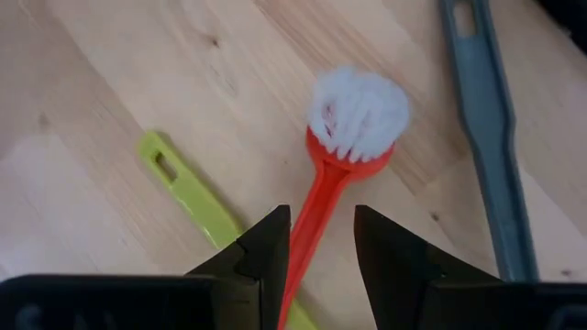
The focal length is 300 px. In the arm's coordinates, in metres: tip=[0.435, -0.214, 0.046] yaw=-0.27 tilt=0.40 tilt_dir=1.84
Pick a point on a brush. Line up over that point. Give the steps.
Brush: at (359, 109)
Where the gripper would land: (331, 208)
Gap right in the image ≈ 0.014 m
Gap up in the image ≈ 0.044 m
Image right, in the arm's axes = (cos(yaw), sin(yaw)) = (cos(-0.27), sin(-0.27)) = (0.964, -0.267)
Image up, in the arm's axes = (-sin(yaw), cos(yaw)) = (0.267, 0.964)
Move = gap right × image right + gap up × image up = 0.014 × (0.964, -0.267) + 0.044 × (0.267, 0.964) = (0.025, 0.039) m
Goal = tip + move = (0.435, -0.214) + (0.025, 0.039) = (0.460, -0.175) m
Length of the move = √(0.025² + 0.039²) = 0.046 m
Already lined up (within 0.02 m)? 0.046 ≥ 0.02, so no
